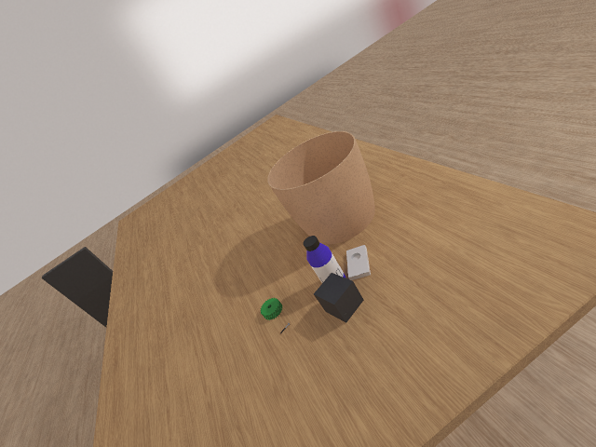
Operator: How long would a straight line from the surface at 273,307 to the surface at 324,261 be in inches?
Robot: 6.5
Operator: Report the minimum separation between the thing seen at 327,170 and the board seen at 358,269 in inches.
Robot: 1.7
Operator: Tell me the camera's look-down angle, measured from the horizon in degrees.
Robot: 32
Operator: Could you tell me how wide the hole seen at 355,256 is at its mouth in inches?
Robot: 0.9
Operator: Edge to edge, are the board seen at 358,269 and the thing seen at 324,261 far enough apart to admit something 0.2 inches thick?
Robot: yes
